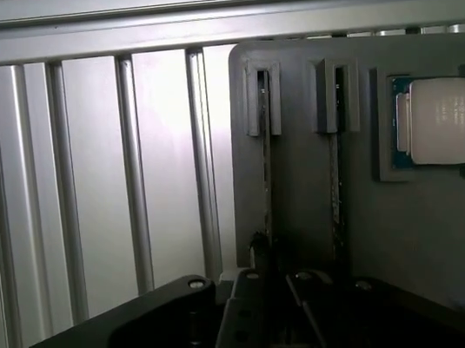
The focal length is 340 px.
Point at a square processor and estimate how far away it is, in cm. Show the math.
Position in the image: (444, 121)
Edges: (444, 77), (445, 164)
Apparent size = √((445 - 444)² + (164 - 77)²) = 87 px
Physical size ≈ 4.2 cm
Depth = focal length · physical size / apparent size = 340 · 4.2 / 87 = 16.4 cm
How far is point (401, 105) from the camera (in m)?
0.165
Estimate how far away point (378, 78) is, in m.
0.168
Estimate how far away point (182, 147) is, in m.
0.190
